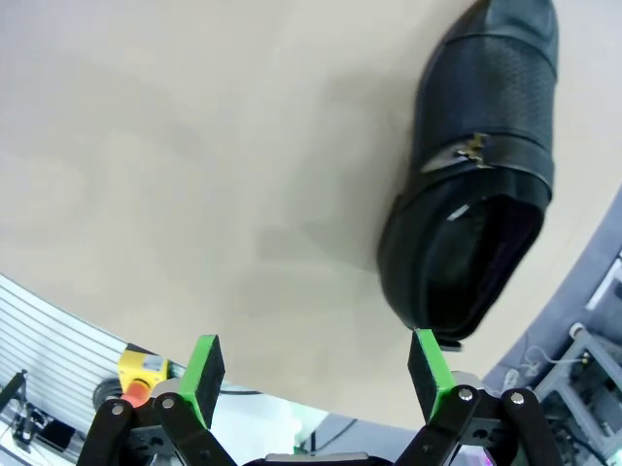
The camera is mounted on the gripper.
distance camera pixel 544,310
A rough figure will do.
approximately 1.46m
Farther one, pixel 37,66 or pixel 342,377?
pixel 342,377
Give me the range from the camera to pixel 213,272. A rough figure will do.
approximately 0.29m
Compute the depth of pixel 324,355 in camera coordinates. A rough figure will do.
approximately 0.33m
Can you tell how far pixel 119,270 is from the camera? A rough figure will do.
approximately 0.29m
